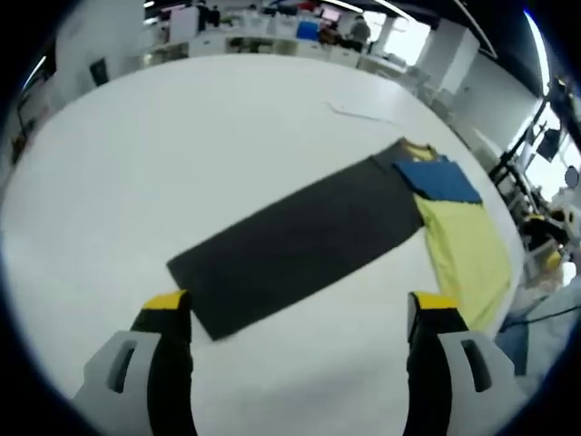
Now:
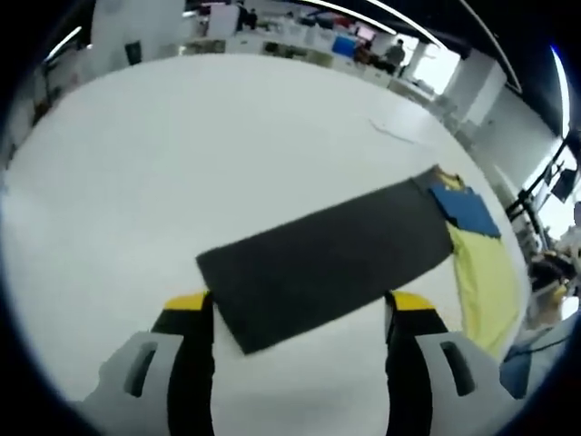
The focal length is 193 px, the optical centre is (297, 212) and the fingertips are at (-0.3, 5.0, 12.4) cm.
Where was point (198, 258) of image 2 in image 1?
[168, 263]
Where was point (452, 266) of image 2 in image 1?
[423, 240]
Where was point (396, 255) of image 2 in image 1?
[359, 236]
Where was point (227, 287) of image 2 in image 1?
[196, 285]
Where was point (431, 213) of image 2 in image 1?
[397, 188]
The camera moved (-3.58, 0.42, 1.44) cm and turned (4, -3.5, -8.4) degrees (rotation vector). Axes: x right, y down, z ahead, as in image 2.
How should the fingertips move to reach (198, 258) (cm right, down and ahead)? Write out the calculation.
In image 1: (168, 263)
Lens distortion: too large to triangulate
Depth by eye: about 13.9 cm
Right of the camera: about -8.1 cm
Down from the camera: about 3.7 cm
Offset = (right, down, depth) - fingertips = (-8.1, 3.7, 13.9) - (-0.3, 5.0, 12.4) = (-7.8, -1.3, 1.5) cm
Between the fingers? no
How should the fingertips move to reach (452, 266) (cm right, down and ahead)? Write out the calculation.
In image 1: (423, 240)
Lens distortion: too large to triangulate
Depth by eye: about 20.4 cm
Right of the camera: about 22.4 cm
Down from the camera: about 7.8 cm
Offset = (right, down, depth) - fingertips = (22.4, 7.8, 20.4) - (-0.3, 5.0, 12.4) = (22.7, 2.8, 8.0) cm
Between the fingers? no
